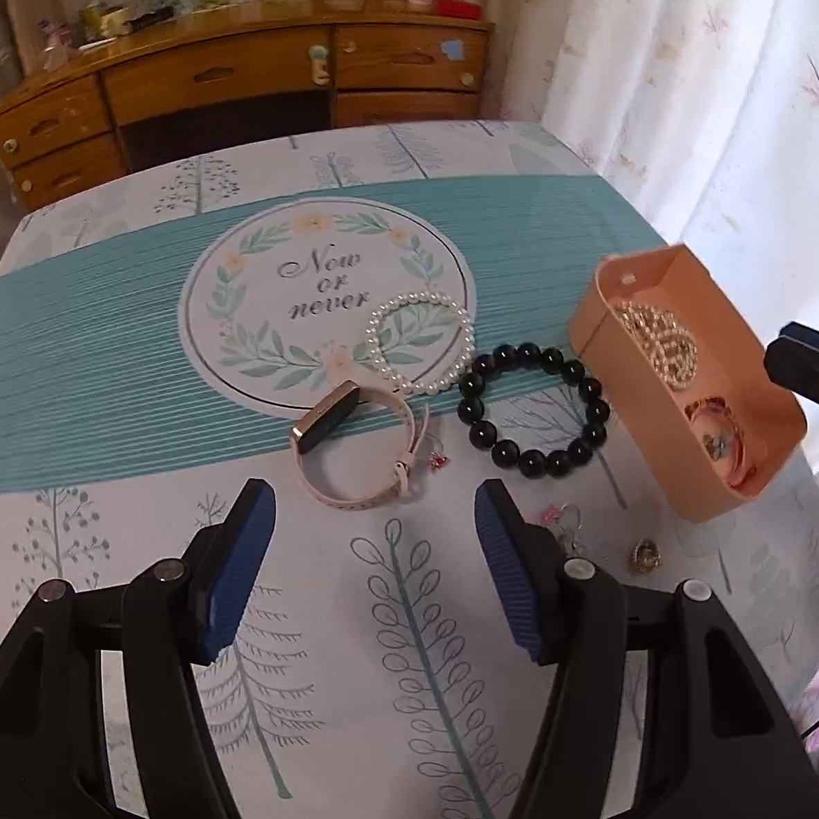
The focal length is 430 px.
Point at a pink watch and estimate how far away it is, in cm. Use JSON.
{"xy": [324, 418], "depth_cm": 20.9}
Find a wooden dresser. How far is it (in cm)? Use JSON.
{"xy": [189, 84], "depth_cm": 68.0}
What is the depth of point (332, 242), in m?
0.31
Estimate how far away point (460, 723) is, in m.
0.14
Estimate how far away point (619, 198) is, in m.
0.38
